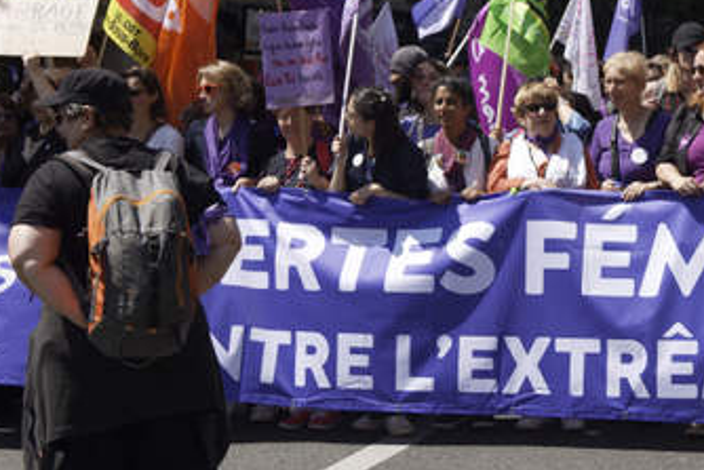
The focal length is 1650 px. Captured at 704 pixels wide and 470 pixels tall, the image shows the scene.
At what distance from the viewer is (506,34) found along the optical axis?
10.8 metres

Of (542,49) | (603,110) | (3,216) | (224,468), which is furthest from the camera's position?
(603,110)

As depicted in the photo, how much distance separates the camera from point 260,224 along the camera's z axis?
826cm

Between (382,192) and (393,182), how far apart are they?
0.12 metres

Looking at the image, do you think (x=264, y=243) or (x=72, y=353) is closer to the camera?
(x=72, y=353)

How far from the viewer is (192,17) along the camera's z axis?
922cm

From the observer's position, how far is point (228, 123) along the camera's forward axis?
8.99m

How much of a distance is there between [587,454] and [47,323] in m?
3.16

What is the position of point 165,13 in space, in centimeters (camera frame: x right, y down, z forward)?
(-103, -123, 929)

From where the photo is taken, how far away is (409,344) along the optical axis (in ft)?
25.8

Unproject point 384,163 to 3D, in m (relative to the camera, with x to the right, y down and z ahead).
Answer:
(0.16, -0.36, 8.25)

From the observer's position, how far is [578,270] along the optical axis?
7620 mm

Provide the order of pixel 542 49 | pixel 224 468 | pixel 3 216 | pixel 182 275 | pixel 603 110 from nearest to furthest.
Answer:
pixel 182 275 < pixel 224 468 < pixel 3 216 < pixel 542 49 < pixel 603 110

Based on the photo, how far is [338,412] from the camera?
8236 mm

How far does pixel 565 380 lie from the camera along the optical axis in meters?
7.55

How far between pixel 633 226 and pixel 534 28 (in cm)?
350

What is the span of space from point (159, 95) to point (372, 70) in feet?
8.50

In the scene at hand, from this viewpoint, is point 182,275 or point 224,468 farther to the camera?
point 224,468

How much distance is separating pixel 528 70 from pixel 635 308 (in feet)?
11.9

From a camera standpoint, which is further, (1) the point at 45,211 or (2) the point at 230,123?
(2) the point at 230,123

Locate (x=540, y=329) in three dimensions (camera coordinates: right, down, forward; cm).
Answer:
(88, 44, 764)

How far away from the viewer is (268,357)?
319 inches

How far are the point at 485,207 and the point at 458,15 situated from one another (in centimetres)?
860
